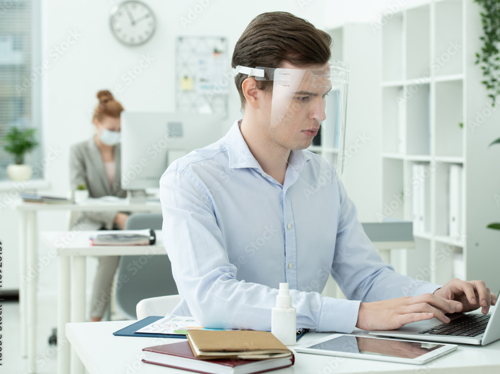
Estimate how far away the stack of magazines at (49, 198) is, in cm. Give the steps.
Edge pixels: (21, 196), (71, 200)
Physical span: about 25.7 cm
Span in the image = sqrt((71 - 21)^2 + (200 - 196)^2) = 50 px
Focal length: about 600 px
Depth = focal length * physical span / span in the image = 600 * 25.7 / 50 = 308.4 cm
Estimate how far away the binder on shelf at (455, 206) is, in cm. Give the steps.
Edge pixels: (455, 164), (455, 238)
Physical span: about 37.7 cm
Span in the image = 238 - 164 = 74 px
Depth = focal length * physical span / span in the image = 600 * 37.7 / 74 = 305.7 cm
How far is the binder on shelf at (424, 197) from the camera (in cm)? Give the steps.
Edge pixels: (424, 164), (424, 231)
Physical span: about 37.4 cm
Span in the image = 231 - 164 = 67 px
Depth = focal length * physical span / span in the image = 600 * 37.4 / 67 = 334.9 cm
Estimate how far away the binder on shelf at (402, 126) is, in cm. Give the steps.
Edge pixels: (401, 91), (401, 153)
Physical span: about 37.3 cm
Span in the image = 153 - 91 = 62 px
Depth = focal length * physical span / span in the image = 600 * 37.3 / 62 = 361.0 cm
